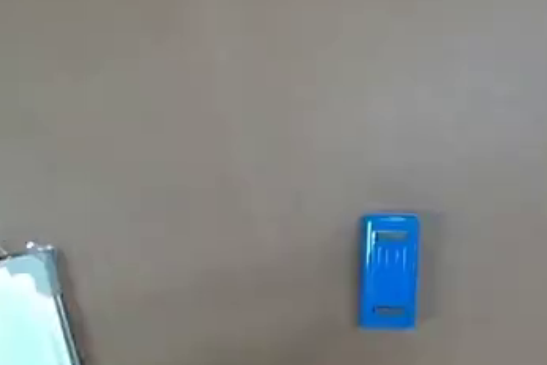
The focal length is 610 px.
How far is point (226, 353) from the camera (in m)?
0.62
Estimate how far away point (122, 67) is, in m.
0.60
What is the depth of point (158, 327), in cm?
62.1
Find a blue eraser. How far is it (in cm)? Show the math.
Pixel: (389, 236)
Endpoints: (387, 329), (391, 214)
Size in pixels = sqrt((391 - 387)^2 + (329 - 214)^2) = 115 px
Actual size: about 11.1 cm
Depth = focal length * actual size / size in pixels = 610 * 11.1 / 115 = 58.9 cm
